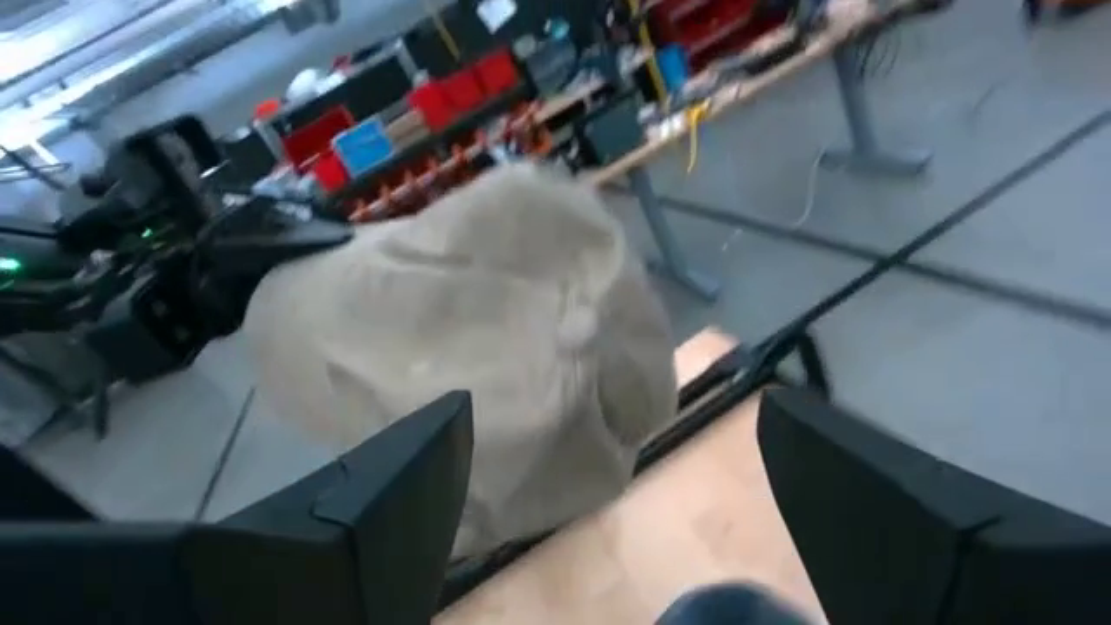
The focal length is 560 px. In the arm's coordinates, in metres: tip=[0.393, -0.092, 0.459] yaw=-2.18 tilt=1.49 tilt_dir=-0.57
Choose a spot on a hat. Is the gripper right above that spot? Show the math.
Hat: at (469, 348)
Going straight down, the gripper lands: below the picture
Offset right in the picture ≈ -0.069 m
Offset up in the picture ≈ 0.121 m
Picture right, in the arm's axes = (cos(yaw), sin(yaw)) = (cos(-2.18), sin(-2.18)) = (-0.572, -0.820)
Picture up, in the arm's axes = (-sin(yaw), cos(yaw)) = (0.820, -0.572)
Move = offset right × picture right + offset up × picture up = -0.069 × (-0.572, -0.820) + 0.121 × (0.820, -0.572) = (0.139, -0.013) m
New position = tip + move = (0.393, -0.092) + (0.139, -0.013) = (0.532, -0.105) m
Distance to move = √(0.139² + (-0.013)²) = 0.140 m
Lined up (within 0.02 m)? 0.140 ≥ 0.02, so no
